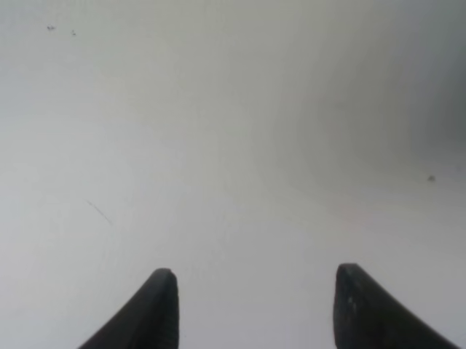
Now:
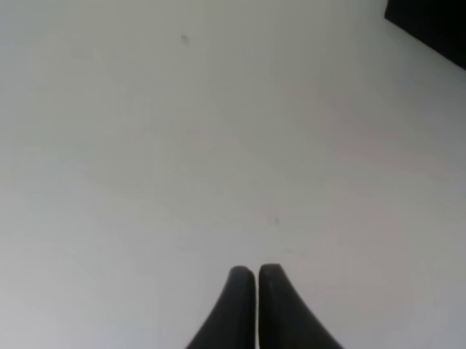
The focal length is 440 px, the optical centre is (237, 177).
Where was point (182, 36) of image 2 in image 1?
out of view
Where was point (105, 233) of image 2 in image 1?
[255, 65]
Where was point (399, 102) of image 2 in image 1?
out of view
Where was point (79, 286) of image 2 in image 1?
[208, 124]
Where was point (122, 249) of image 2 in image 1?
[270, 93]
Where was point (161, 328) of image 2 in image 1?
[289, 199]
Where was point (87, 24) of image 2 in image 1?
out of view
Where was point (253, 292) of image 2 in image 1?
on the gripper
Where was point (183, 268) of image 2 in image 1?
[338, 136]
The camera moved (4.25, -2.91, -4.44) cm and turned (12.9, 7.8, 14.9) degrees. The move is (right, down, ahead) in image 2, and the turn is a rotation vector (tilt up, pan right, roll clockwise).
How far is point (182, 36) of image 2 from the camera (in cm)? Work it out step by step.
Match in image 1: out of view, so can't triangulate
Depth by eye ≈ 21.0 cm
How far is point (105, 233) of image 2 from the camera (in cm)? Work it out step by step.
Match in image 1: (255, 65)
Lens distortion: small
Corrected for the turn = (255, 65) rotated by (-12.9, -7.8, -14.9) degrees = (180, 172)
Parallax in x = 180 − 105 = 75 px
Pixels from centre = 180 − 237 = -57 px
Depth = (focal length × move right − pixels from centre × move ahead) ÷ parallax = (440 × 4.25 − (-57) × (-4.44)) ÷ 75 = (1870 − 253.08) ÷ 75 = 1616.92 ÷ 75 = 21.6 cm
